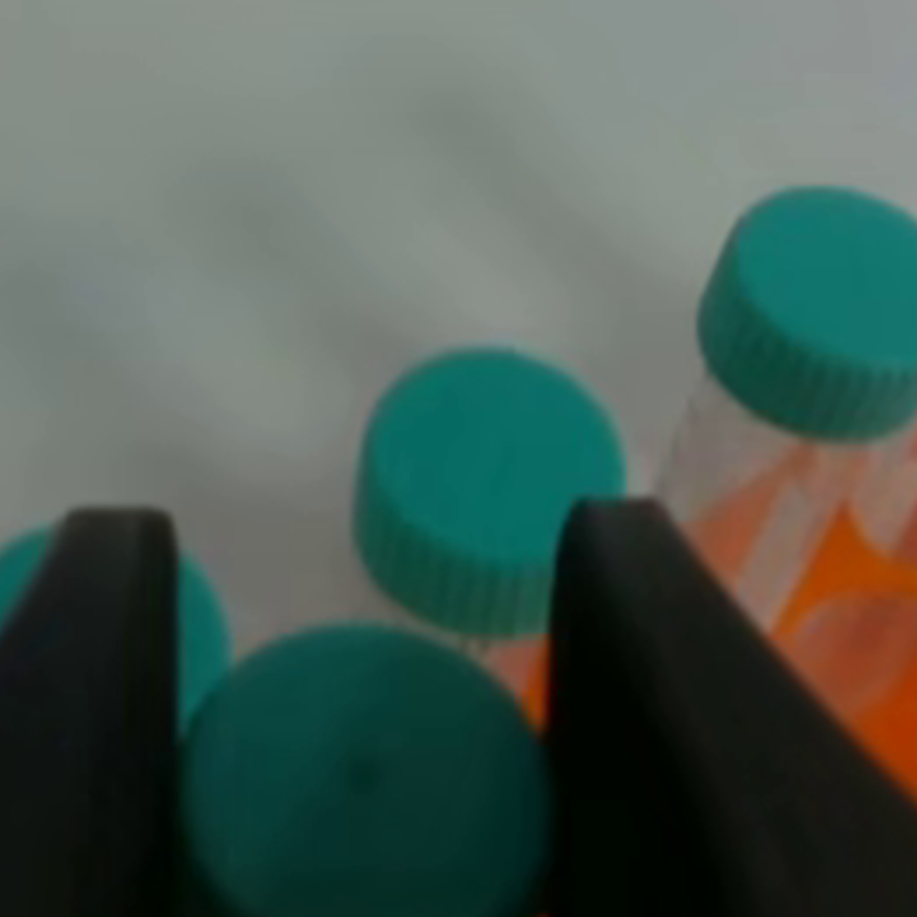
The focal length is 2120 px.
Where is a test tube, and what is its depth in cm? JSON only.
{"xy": [365, 799], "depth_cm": 11.1}
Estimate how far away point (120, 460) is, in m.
0.307
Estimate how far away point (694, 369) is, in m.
0.329
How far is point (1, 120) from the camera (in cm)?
35.4
